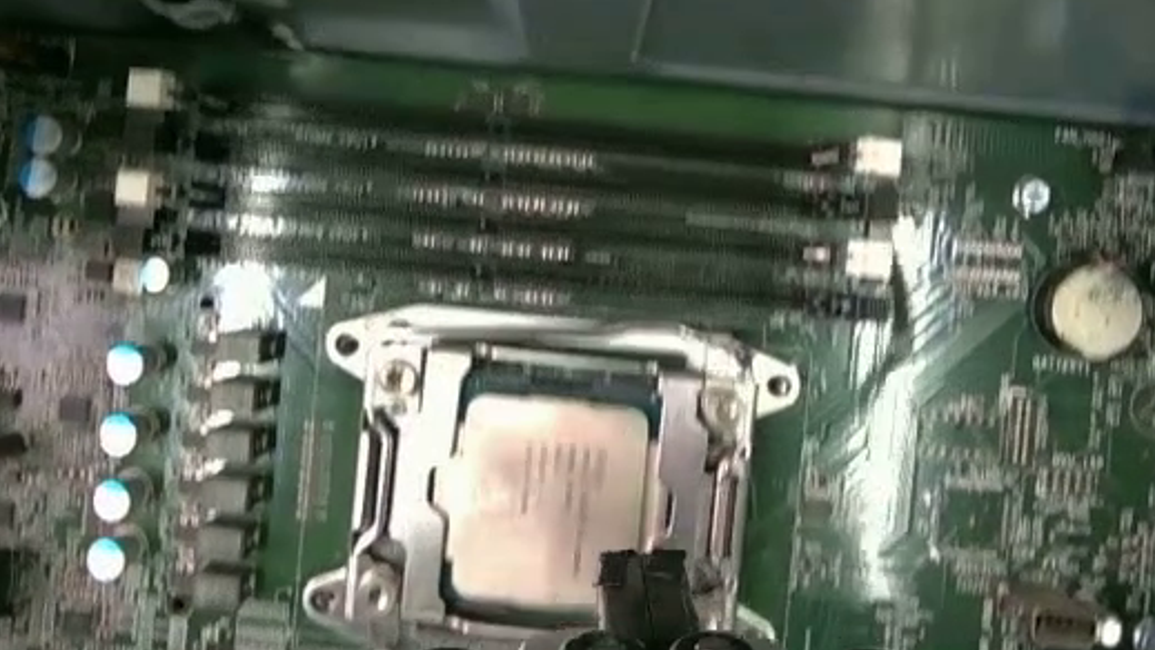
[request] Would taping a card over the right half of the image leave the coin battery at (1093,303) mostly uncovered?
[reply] no
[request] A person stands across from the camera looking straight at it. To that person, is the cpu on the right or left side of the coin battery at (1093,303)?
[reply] right
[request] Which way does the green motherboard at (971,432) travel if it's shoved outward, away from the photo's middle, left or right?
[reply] right
